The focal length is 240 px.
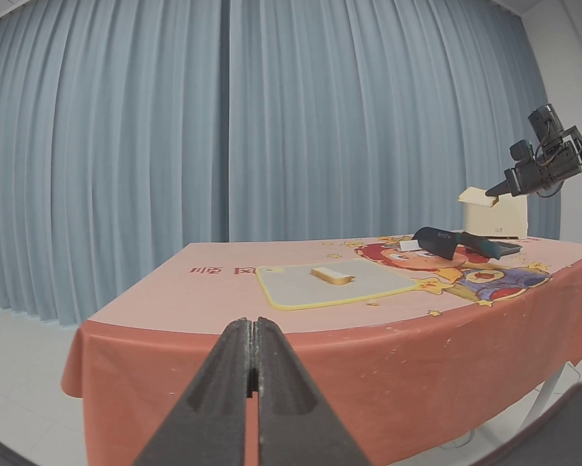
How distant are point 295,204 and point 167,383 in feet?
3.852

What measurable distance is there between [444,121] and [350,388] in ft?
5.846

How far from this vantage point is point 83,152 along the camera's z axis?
1.065 meters

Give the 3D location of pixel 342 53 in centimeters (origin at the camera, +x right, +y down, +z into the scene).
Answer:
(36.4, -109.3, 125.0)

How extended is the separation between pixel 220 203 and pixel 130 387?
3.622 ft

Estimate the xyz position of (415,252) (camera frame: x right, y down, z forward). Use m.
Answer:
(0.331, 0.056, 0.620)

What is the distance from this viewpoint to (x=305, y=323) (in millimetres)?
287

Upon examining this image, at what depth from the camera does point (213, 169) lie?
3.897 feet

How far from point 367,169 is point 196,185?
38.21 inches

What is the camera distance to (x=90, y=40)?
0.932 meters

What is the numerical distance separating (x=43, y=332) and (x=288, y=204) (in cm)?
194.2

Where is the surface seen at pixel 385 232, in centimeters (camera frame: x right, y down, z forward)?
(57.8, 0.6, 145.2)

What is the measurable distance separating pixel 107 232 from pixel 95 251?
0.496 ft

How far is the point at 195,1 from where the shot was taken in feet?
3.364

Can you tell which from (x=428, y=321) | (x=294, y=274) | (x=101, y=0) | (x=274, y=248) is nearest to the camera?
(x=428, y=321)

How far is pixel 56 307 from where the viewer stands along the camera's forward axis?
3.879 feet

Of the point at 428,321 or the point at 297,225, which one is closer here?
the point at 428,321

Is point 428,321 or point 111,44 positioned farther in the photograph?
point 111,44

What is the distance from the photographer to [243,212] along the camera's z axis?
1.268 meters

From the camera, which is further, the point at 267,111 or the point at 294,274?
the point at 267,111

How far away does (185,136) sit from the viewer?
115.7 cm

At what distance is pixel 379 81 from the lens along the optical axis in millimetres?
1309

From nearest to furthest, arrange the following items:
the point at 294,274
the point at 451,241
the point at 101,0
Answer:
the point at 294,274
the point at 451,241
the point at 101,0
